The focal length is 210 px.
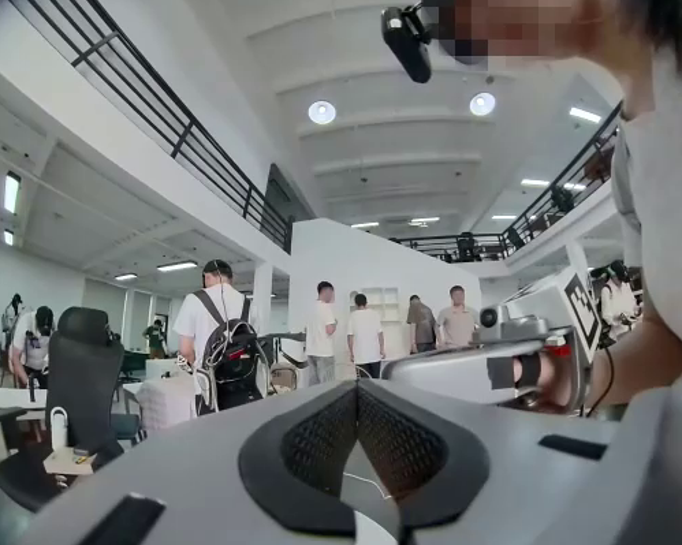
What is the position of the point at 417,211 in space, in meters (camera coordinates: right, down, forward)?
(2.661, -2.195, 6.802)

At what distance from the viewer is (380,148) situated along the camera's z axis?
190.01 inches

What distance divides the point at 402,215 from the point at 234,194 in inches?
222.54

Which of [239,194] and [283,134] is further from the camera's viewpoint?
[283,134]

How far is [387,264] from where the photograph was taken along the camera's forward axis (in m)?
3.90

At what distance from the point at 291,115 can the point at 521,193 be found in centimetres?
705.8

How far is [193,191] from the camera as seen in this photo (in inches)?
79.17

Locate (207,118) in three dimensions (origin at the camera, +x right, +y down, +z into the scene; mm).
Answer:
(-1973, -2268, 2348)

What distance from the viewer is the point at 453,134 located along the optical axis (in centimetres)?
415.7

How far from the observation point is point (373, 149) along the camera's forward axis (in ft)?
15.98

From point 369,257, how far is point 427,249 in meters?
2.53

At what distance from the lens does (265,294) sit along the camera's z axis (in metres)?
3.44

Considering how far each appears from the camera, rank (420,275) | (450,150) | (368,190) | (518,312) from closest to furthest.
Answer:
1. (518,312)
2. (420,275)
3. (450,150)
4. (368,190)

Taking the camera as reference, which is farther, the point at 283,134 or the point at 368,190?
the point at 368,190

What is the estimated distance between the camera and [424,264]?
3781 millimetres

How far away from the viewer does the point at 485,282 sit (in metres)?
4.83

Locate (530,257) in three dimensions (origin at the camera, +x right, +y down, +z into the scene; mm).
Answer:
(4371, -417, 3659)

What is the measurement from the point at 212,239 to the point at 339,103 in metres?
3.83

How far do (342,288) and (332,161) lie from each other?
11.888 ft

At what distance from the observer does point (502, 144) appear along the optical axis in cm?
392.6

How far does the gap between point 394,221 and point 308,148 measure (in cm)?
399.0

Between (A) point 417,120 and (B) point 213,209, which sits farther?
(A) point 417,120

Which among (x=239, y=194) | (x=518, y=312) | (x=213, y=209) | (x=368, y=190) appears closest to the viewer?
(x=518, y=312)
